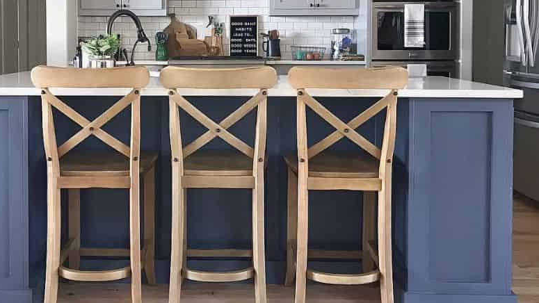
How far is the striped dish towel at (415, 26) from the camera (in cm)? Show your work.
Endpoints: (414, 3), (414, 48)
Actual size ≈ 40.0 cm
Size in pixels = 48 - 3 = 45 px
Focal length ≈ 660 px
Depth = focal length · actual size / size in pixels = 660 · 40.0 / 45 = 586.7 cm
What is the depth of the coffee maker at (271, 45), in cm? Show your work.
Endpoints: (271, 30), (271, 58)
Actual size ≈ 27.1 cm
Size in pixels = 58 - 30 = 28 px
Depth = focal length · actual size / size in pixels = 660 · 27.1 / 28 = 638.8 cm
